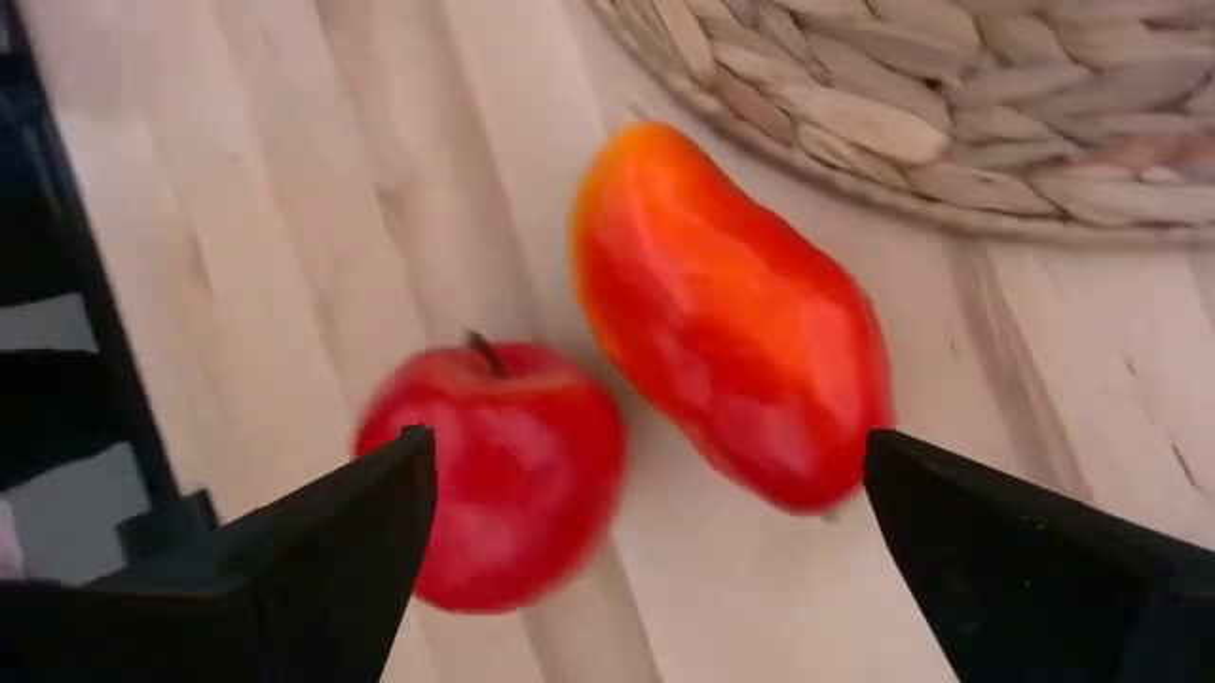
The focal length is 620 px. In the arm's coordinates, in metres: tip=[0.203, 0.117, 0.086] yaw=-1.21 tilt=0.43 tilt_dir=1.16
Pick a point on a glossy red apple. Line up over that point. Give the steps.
Glossy red apple: at (521, 414)
Spot straight below the gripper: (708, 404)
Gap right in the picture ≈ -0.047 m
Gap up in the picture ≈ -0.004 m
Picture right, in the arm's axes = (cos(yaw), sin(yaw)) = (cos(-1.21), sin(-1.21)) = (0.353, -0.936)
Picture up, in the arm's axes = (-sin(yaw), cos(yaw)) = (0.936, 0.353)
Move = gap right × picture right + gap up × picture up = -0.047 × (0.353, -0.936) + (-0.004) × (0.936, 0.353) = (-0.020, 0.043) m
Goal = tip + move = (0.203, 0.117) + (-0.020, 0.043) = (0.183, 0.160) m
Distance to move = √((-0.020)² + 0.043²) = 0.047 m
Lined up before the move (within 0.02 m)? 0.047 ≥ 0.02, so no
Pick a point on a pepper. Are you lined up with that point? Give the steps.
Pepper: at (731, 319)
Spot straight below the gripper: (708, 404)
Gap right in the picture ≈ 0.006 m
Gap up in the picture ≈ 0.021 m
Picture right, in the arm's axes = (cos(yaw), sin(yaw)) = (cos(-1.21), sin(-1.21)) = (0.353, -0.936)
Picture up, in the arm's axes = (-sin(yaw), cos(yaw)) = (0.936, 0.353)
Move = gap right × picture right + gap up × picture up = 0.006 × (0.353, -0.936) + 0.021 × (0.936, 0.353) = (0.022, 0.002) m
Goal = tip + move = (0.203, 0.117) + (0.022, 0.002) = (0.225, 0.119) m
Distance to move = √(0.022² + 0.002²) = 0.022 m
Lined up (within 0.02 m)? 0.022 ≥ 0.02, so no
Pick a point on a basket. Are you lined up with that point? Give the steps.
Basket: at (1007, 116)
Spot straight below the gripper: (708, 404)
Gap right in the picture ≈ 0.074 m
Gap up in the picture ≈ 0.077 m
Picture right, in the arm's axes = (cos(yaw), sin(yaw)) = (cos(-1.21), sin(-1.21)) = (0.353, -0.936)
Picture up, in the arm's axes = (-sin(yaw), cos(yaw)) = (0.936, 0.353)
Move = gap right × picture right + gap up × picture up = 0.074 × (0.353, -0.936) + 0.077 × (0.936, 0.353) = (0.098, -0.042) m
Goal = tip + move = (0.203, 0.117) + (0.098, -0.042) = (0.301, 0.075) m
Distance to move = √(0.098² + (-0.042)²) = 0.107 m
Lined up (within 0.02 m)? 0.107 ≥ 0.02, so no
